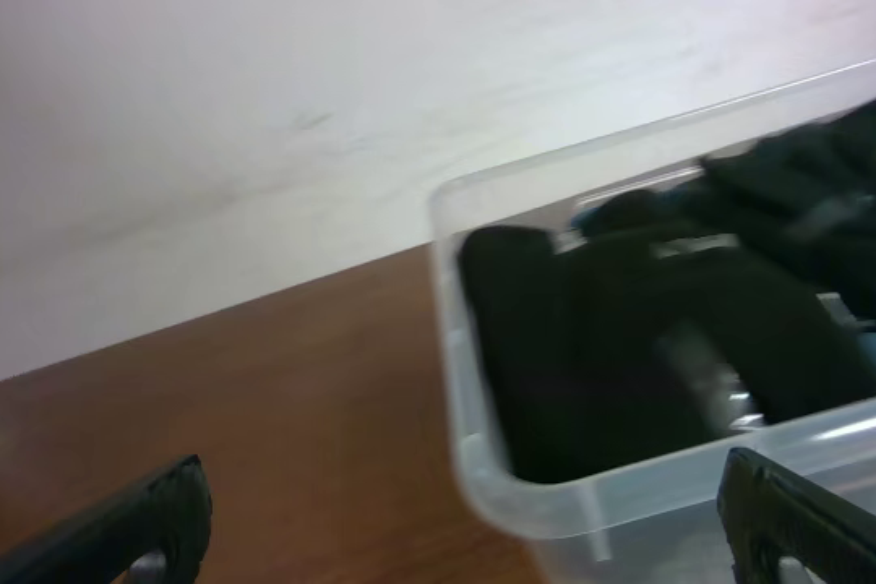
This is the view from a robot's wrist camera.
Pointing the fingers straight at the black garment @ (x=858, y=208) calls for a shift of 18.1 cm right and 0.2 cm up.
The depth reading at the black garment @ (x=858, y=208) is 24.1 cm.
